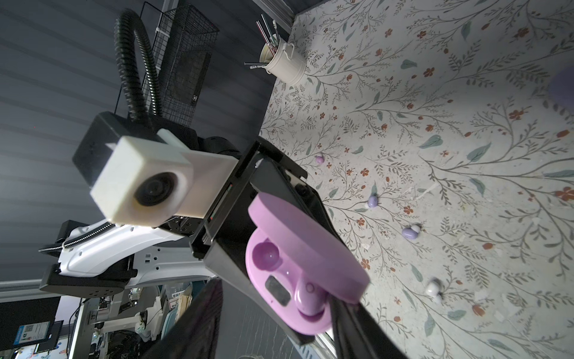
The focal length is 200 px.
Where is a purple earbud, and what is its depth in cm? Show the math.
Location: (309, 296)
Edge pixels: (295, 290), (324, 307)
Size in the image = sqrt((324 - 295)^2 + (307 - 290)^2) = 34 px
Real size: about 1.4 cm
Depth = focal length * real size / size in the image = 200 * 1.4 / 34 = 8.2 cm
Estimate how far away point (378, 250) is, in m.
0.373
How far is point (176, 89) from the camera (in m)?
0.571
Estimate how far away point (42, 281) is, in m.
0.297
